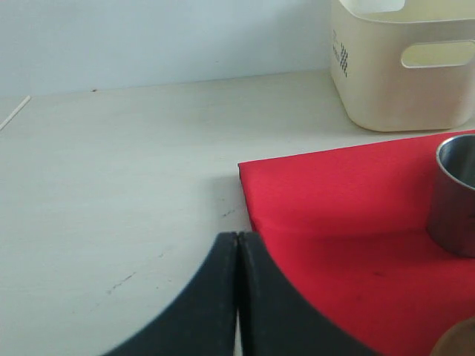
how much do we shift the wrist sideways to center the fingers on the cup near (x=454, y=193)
right: 6.5 in
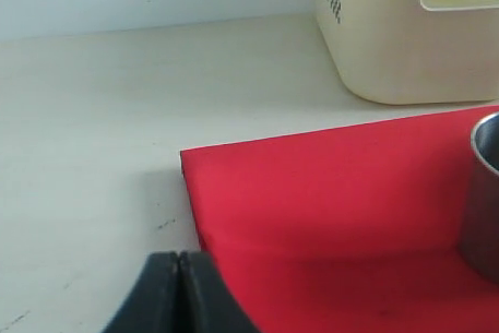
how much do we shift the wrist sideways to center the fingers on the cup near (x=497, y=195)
right: 6.3 in
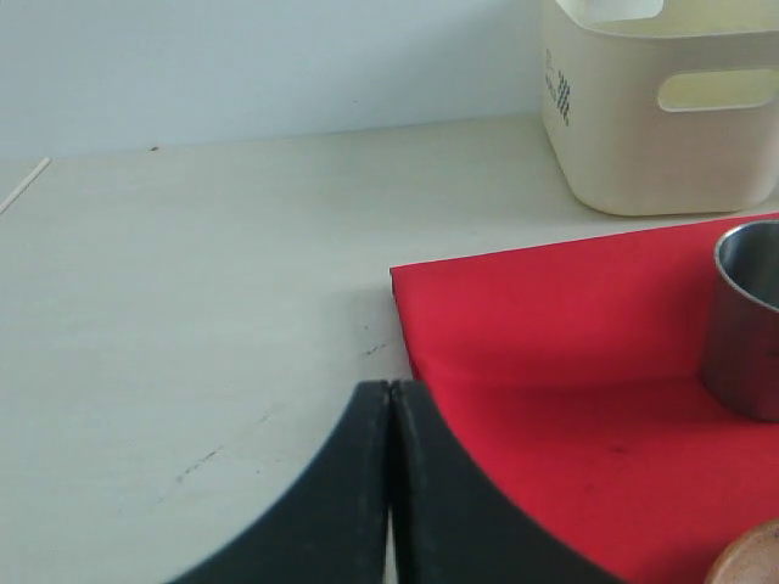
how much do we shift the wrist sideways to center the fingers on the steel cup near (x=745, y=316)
right: 6.5 in
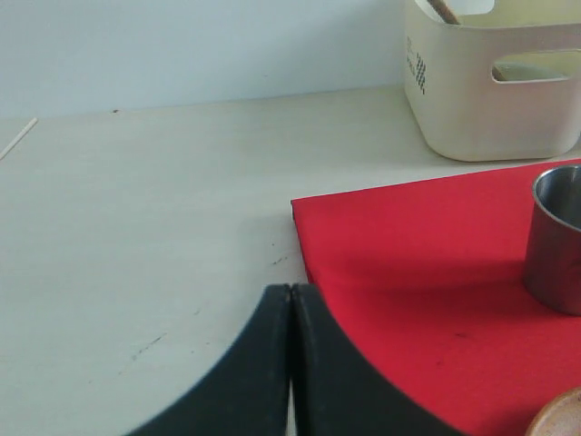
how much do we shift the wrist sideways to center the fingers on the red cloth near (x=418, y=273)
right: 3.8 in
